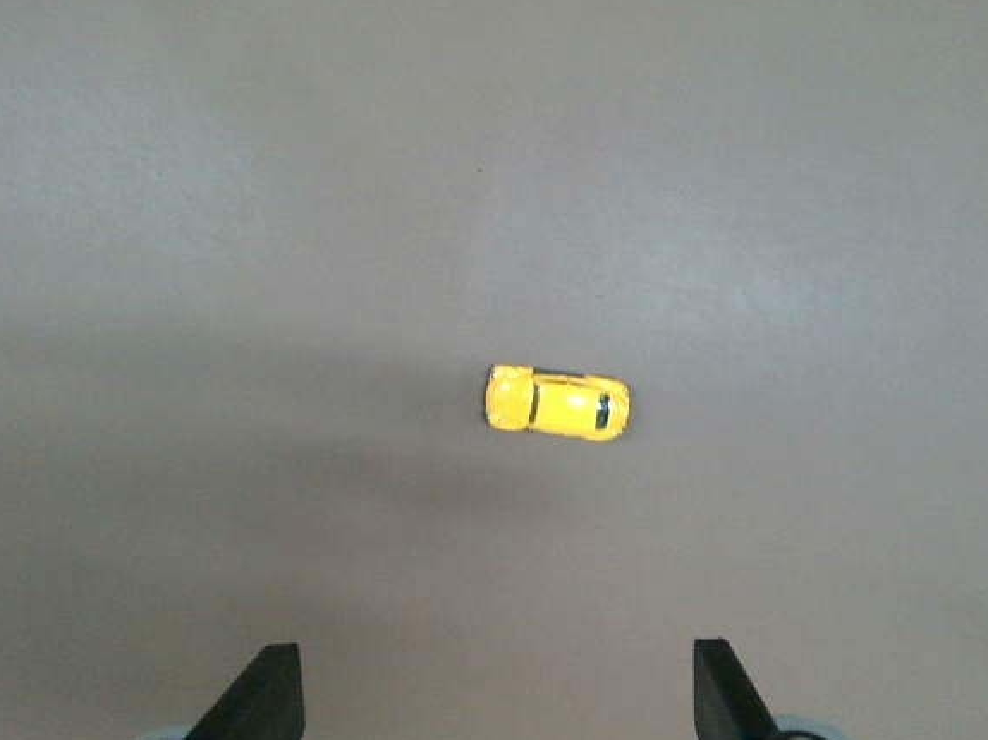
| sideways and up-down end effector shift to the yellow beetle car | Right by 0.03 m and up by 0.03 m |
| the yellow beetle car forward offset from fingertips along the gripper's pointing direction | 0.31 m |
